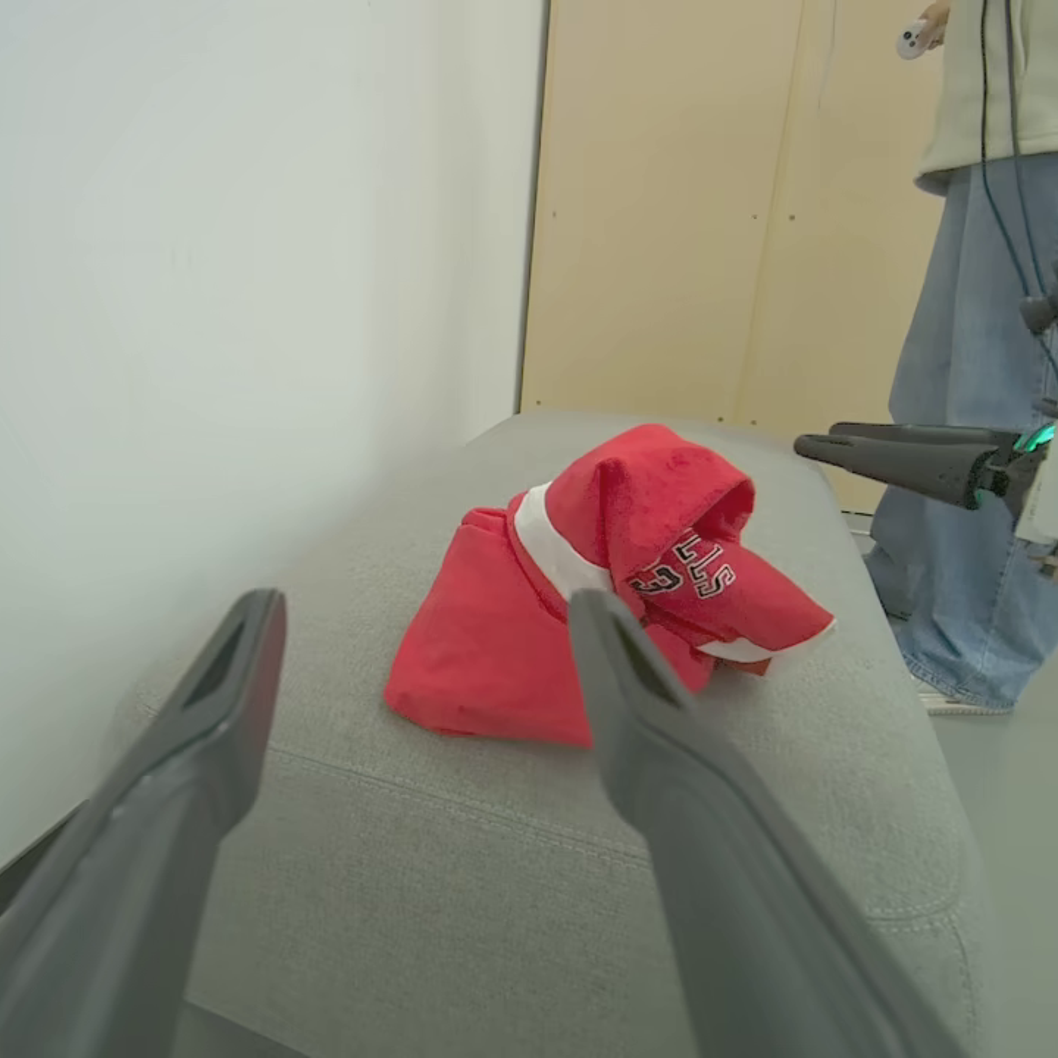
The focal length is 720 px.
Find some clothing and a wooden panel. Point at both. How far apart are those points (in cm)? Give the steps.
Clothing: at (473, 661), depth ≈ 42.6 cm
Wooden panel: at (676, 193), depth ≈ 180.4 cm
Gap in the image plane ≈ 115.4 cm
Depth gap = 180.4 - 42.6 = 137.8 cm
Straight-line distance = sqrt(gap in the image plane^2 + depth gap^2) = sqrt(115.4^2 + 137.8^2) = 179.7 cm
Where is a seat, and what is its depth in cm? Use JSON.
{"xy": [532, 867], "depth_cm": 39.5}
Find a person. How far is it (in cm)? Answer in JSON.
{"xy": [1030, 222], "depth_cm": 85.2}
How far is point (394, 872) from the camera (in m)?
0.419
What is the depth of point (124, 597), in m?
0.840
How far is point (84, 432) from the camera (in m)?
0.744
